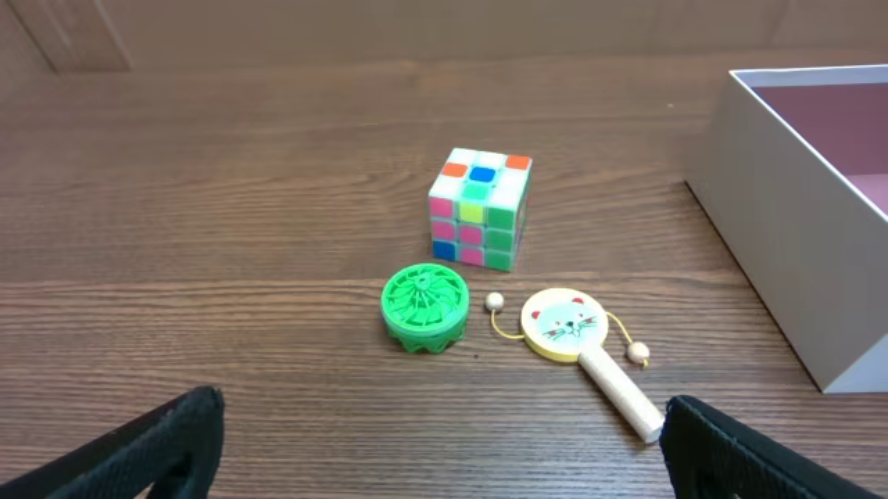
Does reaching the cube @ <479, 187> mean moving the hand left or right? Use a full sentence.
For alignment with the cube @ <479, 187>, the direction of travel is right.

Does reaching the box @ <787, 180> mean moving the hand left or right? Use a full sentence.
For alignment with the box @ <787, 180>, the direction of travel is right.

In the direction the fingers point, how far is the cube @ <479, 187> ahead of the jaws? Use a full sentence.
The cube @ <479, 187> lies ahead of the gripper tips, along the gripper axis, by 0.200 m.

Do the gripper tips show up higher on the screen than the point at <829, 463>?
Yes.

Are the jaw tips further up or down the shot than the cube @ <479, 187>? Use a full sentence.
The jaw tips are further down in the shot.

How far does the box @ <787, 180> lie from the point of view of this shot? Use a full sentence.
Looking through the camera, the box @ <787, 180> is about 0.251 m away.

